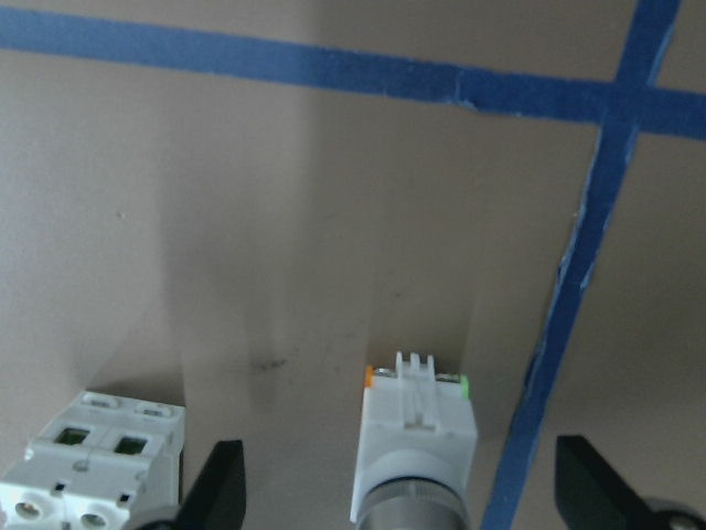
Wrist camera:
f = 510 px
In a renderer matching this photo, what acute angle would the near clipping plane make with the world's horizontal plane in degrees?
about 24 deg

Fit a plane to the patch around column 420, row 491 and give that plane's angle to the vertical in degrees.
about 5 deg

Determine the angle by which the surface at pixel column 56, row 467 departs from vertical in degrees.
about 2 deg

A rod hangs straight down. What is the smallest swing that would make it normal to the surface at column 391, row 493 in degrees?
about 86 deg

